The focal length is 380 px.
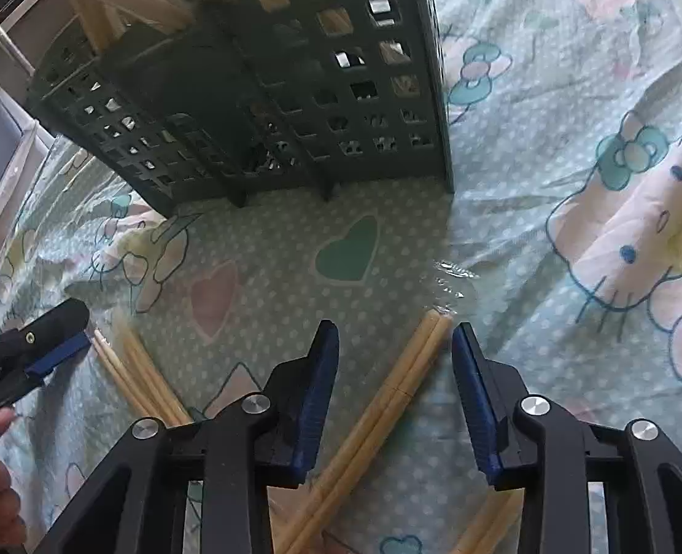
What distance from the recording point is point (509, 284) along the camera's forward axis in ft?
0.419

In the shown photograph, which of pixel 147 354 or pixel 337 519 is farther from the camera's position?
pixel 147 354

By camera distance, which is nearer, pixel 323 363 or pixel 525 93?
pixel 323 363

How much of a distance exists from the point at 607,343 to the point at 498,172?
0.084 metres

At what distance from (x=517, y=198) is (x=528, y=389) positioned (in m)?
0.076

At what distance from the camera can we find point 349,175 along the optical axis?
0.542 ft

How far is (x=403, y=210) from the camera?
15.5cm

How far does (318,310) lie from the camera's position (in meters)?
0.151

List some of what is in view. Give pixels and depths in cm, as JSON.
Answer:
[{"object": "dark green slotted utensil basket", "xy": [301, 83], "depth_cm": 11.4}]

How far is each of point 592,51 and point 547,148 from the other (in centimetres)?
8.6

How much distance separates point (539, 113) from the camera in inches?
5.80

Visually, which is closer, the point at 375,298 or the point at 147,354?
the point at 375,298

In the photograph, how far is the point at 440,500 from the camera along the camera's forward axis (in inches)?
4.32

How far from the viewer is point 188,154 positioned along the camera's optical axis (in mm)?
159

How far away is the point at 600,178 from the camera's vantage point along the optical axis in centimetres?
12.5

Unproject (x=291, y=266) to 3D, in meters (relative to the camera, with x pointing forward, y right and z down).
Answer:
(0.164, -0.021, -0.004)

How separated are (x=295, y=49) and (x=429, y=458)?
0.139m

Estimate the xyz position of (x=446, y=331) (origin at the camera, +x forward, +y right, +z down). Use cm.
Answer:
(13.0, 3.7, 2.0)
